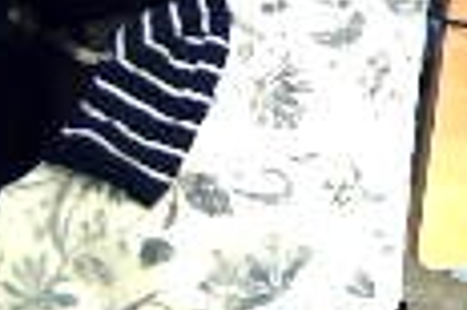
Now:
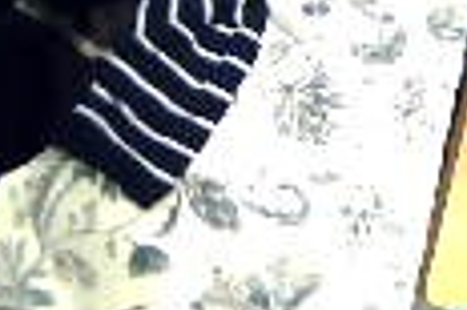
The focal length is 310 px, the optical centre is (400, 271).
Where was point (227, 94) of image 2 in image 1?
[205, 97]
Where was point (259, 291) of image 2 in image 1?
[257, 267]
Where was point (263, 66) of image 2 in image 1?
[234, 66]
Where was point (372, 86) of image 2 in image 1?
[337, 68]
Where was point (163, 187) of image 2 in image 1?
[161, 186]
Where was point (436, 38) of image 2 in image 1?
[395, 13]
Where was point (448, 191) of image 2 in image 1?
[428, 157]
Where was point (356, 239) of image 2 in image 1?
[339, 210]
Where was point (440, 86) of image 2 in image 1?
[405, 59]
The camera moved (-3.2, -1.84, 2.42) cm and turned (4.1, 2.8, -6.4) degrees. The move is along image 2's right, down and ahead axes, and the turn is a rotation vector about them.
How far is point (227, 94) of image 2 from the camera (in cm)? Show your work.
Same point in image 1: (205, 97)
Lens distortion: too large to triangulate
Depth by eye ≈ 22.4 cm
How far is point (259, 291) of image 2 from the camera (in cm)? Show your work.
Same point in image 1: (257, 267)
Lens distortion: too large to triangulate
Depth by eye ≈ 27.7 cm
